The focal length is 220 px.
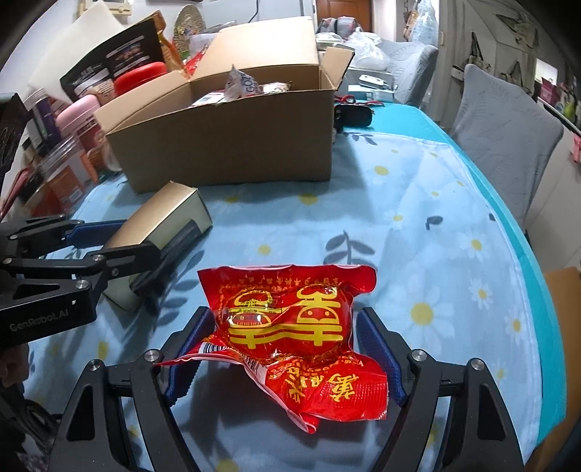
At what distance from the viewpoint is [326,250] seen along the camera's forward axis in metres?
0.155

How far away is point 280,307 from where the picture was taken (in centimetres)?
9.6

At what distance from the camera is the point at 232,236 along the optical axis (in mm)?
169

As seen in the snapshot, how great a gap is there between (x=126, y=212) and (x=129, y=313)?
13.3cm

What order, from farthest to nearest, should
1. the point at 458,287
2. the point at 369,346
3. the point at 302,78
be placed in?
the point at 302,78 → the point at 458,287 → the point at 369,346

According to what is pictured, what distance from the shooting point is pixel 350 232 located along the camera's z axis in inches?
6.42

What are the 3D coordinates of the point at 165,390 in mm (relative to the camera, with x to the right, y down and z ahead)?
(-40, 48, 56)

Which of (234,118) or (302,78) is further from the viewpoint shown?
(302,78)

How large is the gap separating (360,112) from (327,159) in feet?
0.549

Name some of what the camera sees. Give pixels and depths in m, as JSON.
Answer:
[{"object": "black pouch", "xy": [354, 116], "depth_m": 0.278}, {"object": "gold box", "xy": [171, 207], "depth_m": 0.141}, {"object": "blue daisy-print cloth", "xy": [418, 225], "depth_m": 0.162}, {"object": "cardboard box", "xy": [225, 145], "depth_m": 0.172}]

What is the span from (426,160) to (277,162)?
0.614 feet

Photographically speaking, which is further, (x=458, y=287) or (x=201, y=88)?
(x=201, y=88)

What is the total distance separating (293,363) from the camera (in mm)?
83

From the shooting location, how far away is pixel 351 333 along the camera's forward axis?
0.103 meters

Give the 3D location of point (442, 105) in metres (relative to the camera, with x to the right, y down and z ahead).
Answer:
(1.312, -1.189, 1.231)

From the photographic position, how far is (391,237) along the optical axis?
15.6 centimetres

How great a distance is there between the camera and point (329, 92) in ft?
0.443

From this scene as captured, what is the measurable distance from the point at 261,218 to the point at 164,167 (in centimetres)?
11.9
